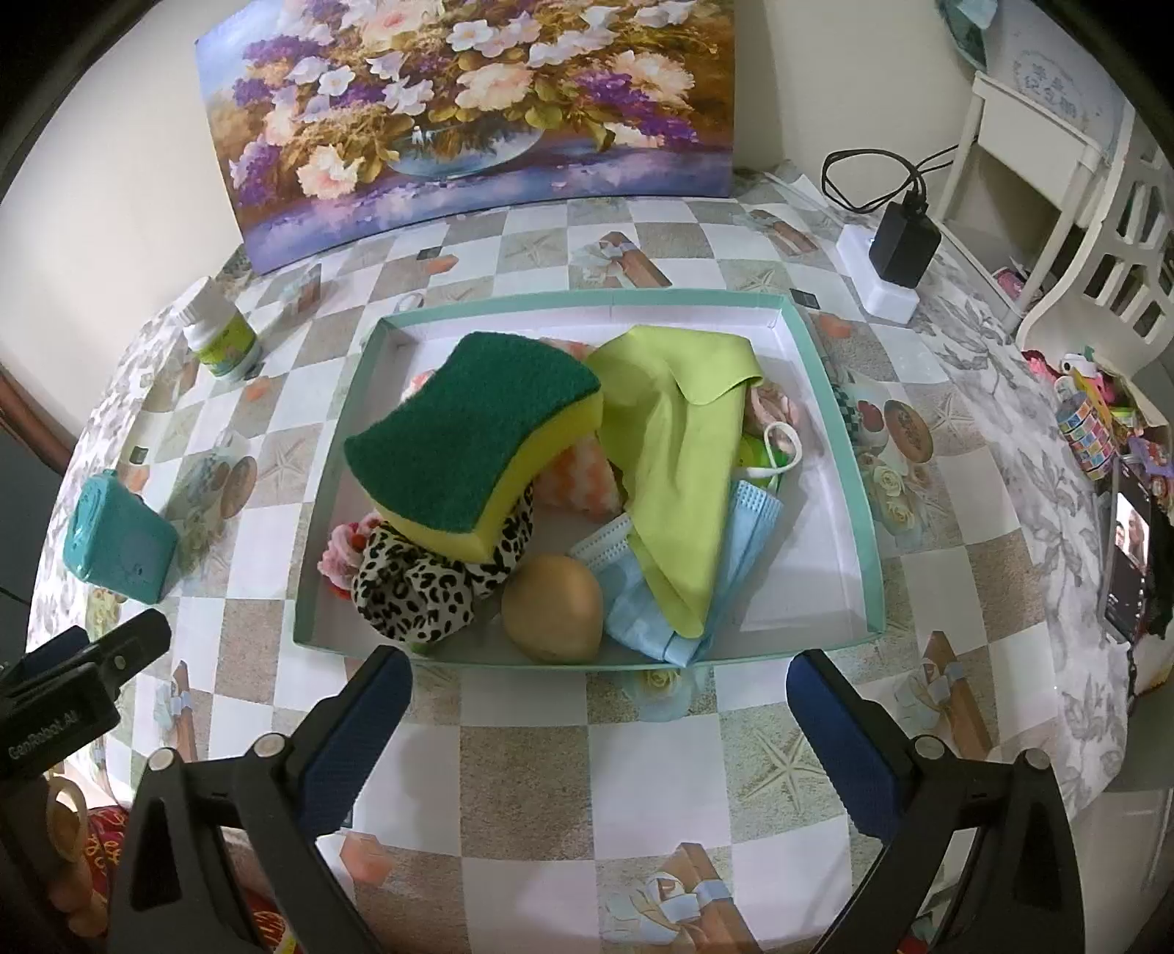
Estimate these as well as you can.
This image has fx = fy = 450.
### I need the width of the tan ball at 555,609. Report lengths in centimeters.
4.3 centimeters.

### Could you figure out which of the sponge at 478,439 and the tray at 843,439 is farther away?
The tray.

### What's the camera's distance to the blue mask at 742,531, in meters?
0.187 meters.

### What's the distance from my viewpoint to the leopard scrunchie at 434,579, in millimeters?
159 millimeters.

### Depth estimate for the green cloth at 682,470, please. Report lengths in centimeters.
19.9 centimeters.

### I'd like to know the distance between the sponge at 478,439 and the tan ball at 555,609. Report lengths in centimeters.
7.4 centimeters.

